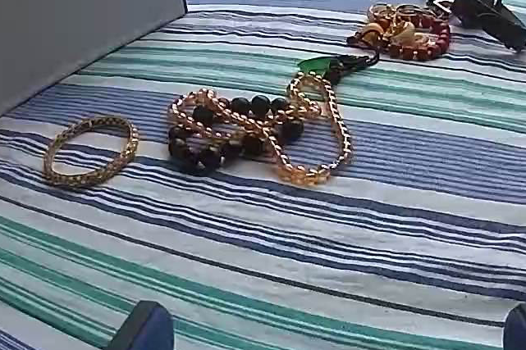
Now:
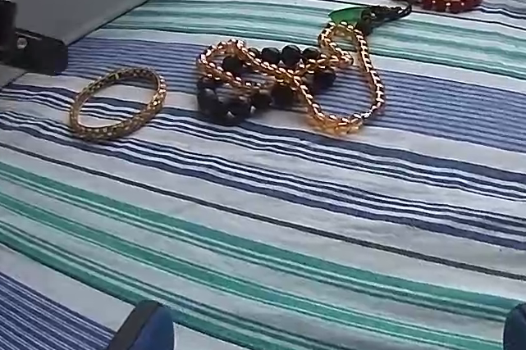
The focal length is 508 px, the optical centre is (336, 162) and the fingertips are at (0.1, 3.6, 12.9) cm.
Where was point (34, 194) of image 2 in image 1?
[9, 240]
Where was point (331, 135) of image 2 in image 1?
[299, 186]
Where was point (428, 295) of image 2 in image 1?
[395, 342]
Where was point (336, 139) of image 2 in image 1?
[303, 190]
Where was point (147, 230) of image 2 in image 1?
[120, 279]
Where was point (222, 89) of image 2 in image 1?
[193, 139]
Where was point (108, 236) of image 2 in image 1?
[82, 284]
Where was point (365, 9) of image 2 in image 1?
[334, 58]
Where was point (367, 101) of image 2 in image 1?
[334, 151]
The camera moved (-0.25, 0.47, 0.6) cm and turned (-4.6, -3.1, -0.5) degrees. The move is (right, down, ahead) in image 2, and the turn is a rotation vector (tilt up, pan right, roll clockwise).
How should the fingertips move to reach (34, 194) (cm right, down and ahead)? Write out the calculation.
In image 1: (9, 240)
Lens distortion: too large to triangulate
Estimated depth ≈ 25.0 cm
Right of the camera ≈ -17.1 cm
Down from the camera ≈ 1.8 cm
Offset = (right, down, depth) - fingertips = (-17.1, 1.8, 25.0) - (0.1, 3.6, 12.9) = (-17.2, -1.8, 12.1) cm
Between the fingers? no
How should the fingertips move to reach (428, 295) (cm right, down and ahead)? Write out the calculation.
In image 1: (395, 342)
Lens distortion: small
With the camera's turn undone = (395, 342) rotated by (4.6, 3.1, 0.5) degrees = (420, 299)
Disparity in x = 420 - 428 = -8 px, too small to triangulate
Estimated depth ≈ 19.6 cm
Right of the camera ≈ 3.7 cm
Down from the camera ≈ 5.3 cm
Offset = (right, down, depth) - fingertips = (3.7, 5.3, 19.6) - (0.1, 3.6, 12.9) = (3.6, 1.7, 6.7) cm
Between the fingers? no
